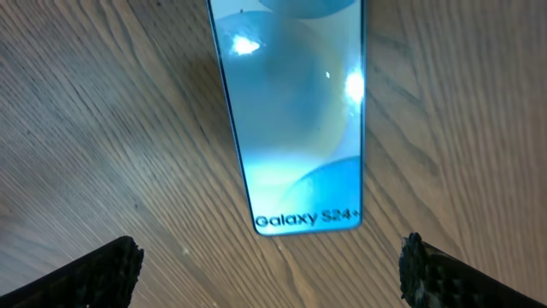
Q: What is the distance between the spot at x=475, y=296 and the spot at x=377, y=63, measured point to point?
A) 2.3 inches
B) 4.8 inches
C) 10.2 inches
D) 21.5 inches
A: B
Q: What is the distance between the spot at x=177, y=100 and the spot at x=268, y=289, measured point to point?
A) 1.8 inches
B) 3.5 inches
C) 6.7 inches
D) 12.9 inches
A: C
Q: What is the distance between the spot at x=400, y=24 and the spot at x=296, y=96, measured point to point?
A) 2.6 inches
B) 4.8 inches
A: A
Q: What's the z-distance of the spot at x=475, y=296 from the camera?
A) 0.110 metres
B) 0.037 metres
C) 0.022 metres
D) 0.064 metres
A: D
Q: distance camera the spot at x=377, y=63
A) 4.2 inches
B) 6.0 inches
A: B
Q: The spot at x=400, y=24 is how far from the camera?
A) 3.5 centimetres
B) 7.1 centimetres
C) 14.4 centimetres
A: C
